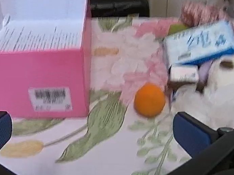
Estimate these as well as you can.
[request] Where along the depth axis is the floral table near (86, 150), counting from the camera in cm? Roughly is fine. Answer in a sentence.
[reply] The distance from the camera to the floral table near (86, 150) is 28cm.
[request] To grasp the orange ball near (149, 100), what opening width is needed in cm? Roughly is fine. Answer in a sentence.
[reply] The orange ball near (149, 100) measures 4cm across.
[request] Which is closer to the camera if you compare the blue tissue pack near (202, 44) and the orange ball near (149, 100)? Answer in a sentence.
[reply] Of the blue tissue pack near (202, 44) and the orange ball near (149, 100), the shallower in depth is the orange ball.
